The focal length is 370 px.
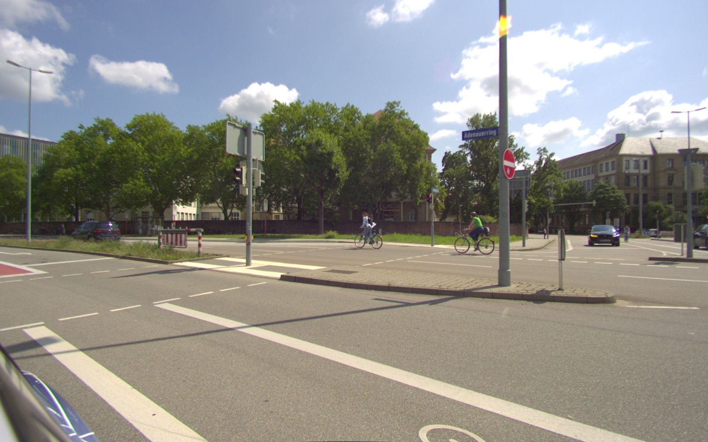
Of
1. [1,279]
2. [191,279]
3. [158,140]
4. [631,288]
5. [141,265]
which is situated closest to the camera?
[631,288]

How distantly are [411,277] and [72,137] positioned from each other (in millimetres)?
70057

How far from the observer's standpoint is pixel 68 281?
9770 millimetres

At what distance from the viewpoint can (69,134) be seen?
60.0m

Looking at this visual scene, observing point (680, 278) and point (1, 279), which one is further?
point (1, 279)

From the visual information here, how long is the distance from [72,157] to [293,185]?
108ft

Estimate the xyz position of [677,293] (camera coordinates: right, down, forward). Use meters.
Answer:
(6.19, 1.35, 6.92)

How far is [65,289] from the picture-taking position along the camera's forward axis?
853 cm

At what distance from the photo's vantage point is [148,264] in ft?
44.2

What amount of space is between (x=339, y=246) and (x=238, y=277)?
1188 cm

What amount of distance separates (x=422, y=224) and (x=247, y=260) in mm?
42126

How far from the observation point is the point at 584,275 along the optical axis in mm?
9433

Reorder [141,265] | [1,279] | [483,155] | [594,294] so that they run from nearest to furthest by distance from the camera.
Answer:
[594,294] → [1,279] → [141,265] → [483,155]

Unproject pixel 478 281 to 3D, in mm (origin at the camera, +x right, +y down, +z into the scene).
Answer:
(2811, 1300, 7981)

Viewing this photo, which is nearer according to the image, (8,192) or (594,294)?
(594,294)

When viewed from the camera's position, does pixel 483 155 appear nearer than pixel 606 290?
No

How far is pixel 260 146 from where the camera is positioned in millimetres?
12809

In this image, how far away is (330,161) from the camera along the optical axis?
3342cm

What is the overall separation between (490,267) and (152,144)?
54.9m

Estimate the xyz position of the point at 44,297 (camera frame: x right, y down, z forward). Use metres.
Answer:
(-6.29, 1.57, 7.61)

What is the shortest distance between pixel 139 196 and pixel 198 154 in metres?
9.32

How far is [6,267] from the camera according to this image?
1324 cm

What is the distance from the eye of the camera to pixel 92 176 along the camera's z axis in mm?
52025
